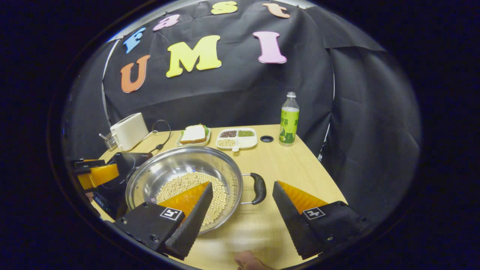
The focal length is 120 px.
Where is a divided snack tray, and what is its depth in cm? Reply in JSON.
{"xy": [242, 141], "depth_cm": 45.6}
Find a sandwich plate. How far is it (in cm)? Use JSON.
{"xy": [205, 143], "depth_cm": 47.1}
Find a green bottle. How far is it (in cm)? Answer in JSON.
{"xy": [290, 109], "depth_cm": 35.7}
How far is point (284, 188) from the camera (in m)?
0.117
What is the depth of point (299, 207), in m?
0.078
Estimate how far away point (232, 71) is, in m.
0.597
